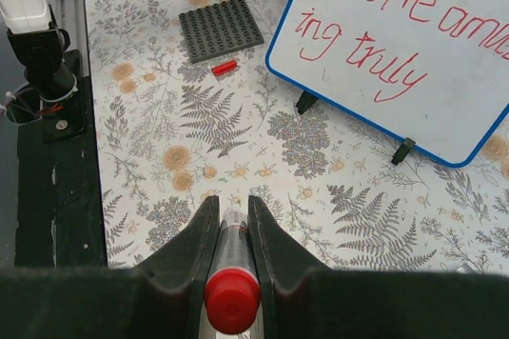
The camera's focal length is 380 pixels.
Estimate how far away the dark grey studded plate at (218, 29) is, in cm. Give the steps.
Physical size ≈ 12.5 cm
Edges: (185, 39), (253, 19)
Apparent size = √((253 - 185)² + (39 - 19)²) = 71 px
Depth = focal length × physical size / apparent size = 380 × 12.5 / 71 = 66.9 cm
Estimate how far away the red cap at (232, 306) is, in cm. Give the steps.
Physical size ≈ 1.2 cm
Edges: (232, 269), (232, 333)
Apparent size = 333 - 269 = 64 px
Depth = focal length × physical size / apparent size = 380 × 1.2 / 64 = 7.1 cm
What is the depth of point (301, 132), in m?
0.535
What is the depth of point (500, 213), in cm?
44.0
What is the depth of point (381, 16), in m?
0.454
